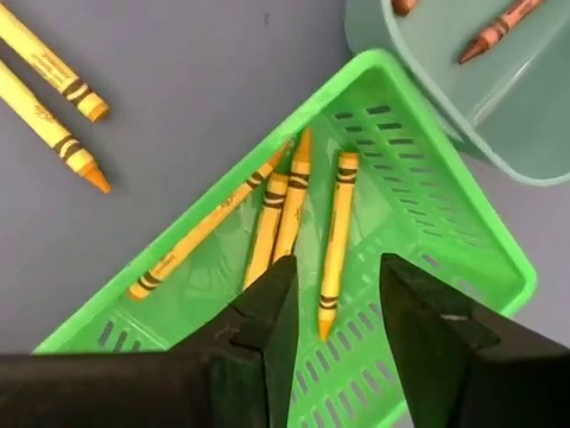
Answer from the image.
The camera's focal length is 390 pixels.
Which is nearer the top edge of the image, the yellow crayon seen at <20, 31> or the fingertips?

the yellow crayon seen at <20, 31>

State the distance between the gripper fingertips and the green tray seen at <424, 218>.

3.1 in

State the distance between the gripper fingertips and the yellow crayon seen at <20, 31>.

5.2 in

